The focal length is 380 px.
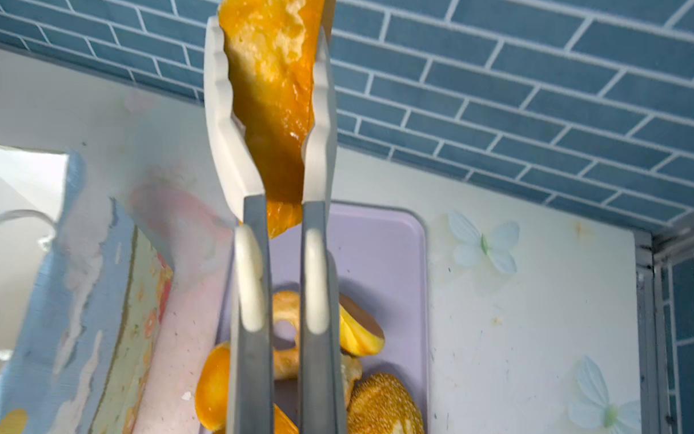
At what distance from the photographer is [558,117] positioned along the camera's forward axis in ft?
1.758

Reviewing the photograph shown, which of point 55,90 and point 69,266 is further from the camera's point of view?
point 55,90

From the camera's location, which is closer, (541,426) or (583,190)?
(541,426)

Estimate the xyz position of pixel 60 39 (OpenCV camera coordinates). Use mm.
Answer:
(-485, -281, 601)

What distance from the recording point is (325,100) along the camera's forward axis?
13.0 centimetres

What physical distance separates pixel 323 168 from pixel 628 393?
1.976ft

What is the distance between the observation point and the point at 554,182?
2.059 ft

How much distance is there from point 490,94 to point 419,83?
85 mm

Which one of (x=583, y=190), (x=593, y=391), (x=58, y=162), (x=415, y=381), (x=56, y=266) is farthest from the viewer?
(x=583, y=190)

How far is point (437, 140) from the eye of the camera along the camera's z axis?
0.608m

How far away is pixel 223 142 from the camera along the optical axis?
11.4 centimetres

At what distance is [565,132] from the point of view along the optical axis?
1.809 ft

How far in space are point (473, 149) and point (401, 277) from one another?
20.6 centimetres

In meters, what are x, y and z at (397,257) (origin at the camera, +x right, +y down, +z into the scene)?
(0.067, 0.056, 0.565)

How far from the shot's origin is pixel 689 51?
0.443m

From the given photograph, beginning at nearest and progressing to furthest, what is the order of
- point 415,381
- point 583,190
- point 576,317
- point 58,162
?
point 58,162, point 415,381, point 576,317, point 583,190

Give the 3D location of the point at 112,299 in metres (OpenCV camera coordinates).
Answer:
(-0.201, 0.066, 0.297)

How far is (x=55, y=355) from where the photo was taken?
23.0cm

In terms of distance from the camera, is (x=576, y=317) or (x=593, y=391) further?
(x=576, y=317)

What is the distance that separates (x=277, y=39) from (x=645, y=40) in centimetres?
44.1

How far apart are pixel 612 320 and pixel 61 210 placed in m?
0.662

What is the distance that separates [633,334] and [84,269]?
0.665m

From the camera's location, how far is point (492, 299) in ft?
1.859
